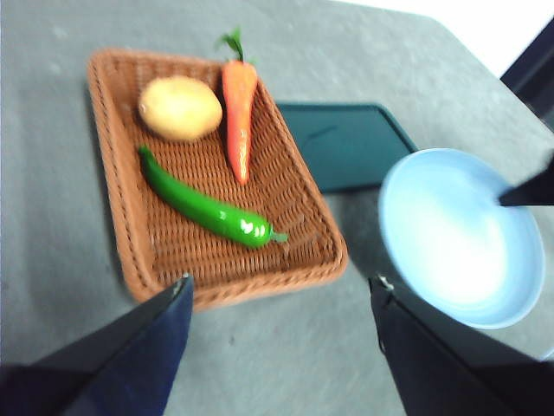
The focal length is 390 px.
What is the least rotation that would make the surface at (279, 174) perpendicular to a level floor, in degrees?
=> 25
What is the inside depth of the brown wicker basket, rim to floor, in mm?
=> 51
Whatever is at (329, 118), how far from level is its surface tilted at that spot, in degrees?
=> 0
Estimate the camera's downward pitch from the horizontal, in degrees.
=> 47
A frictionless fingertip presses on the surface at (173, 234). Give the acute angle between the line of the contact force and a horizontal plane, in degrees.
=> 88
